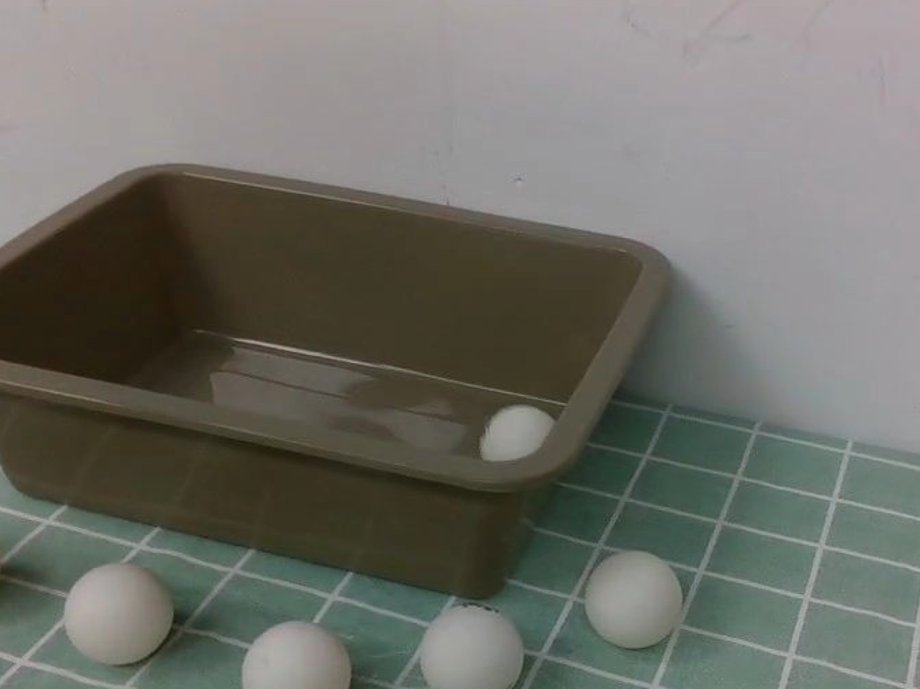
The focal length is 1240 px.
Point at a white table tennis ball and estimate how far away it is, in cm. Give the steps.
Location: (300, 662)
Edges: (242, 675), (349, 675)
Apparent size = 349 - 242 = 107 px
True size ≈ 3.9 cm
Distance from the camera = focal length × true size / apparent size = 1240 × 3.9 / 107 = 45.2 cm
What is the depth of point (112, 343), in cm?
66.3
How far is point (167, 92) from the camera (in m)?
0.682
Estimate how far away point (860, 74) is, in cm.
56.0
